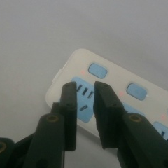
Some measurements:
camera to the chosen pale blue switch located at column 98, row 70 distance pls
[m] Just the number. 0.152
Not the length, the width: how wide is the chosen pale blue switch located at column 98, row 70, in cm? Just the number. 1.2
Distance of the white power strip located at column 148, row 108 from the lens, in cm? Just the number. 14.0
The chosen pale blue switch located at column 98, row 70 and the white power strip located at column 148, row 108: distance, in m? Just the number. 0.058
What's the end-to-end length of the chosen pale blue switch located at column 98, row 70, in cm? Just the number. 1.9
